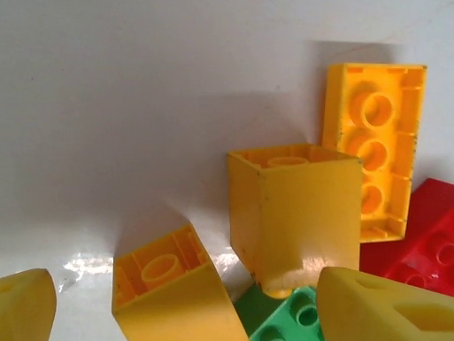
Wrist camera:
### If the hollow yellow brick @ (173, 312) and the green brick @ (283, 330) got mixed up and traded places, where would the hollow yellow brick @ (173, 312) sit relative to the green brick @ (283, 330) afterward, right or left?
right

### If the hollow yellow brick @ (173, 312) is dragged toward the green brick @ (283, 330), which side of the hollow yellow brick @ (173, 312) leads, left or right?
right

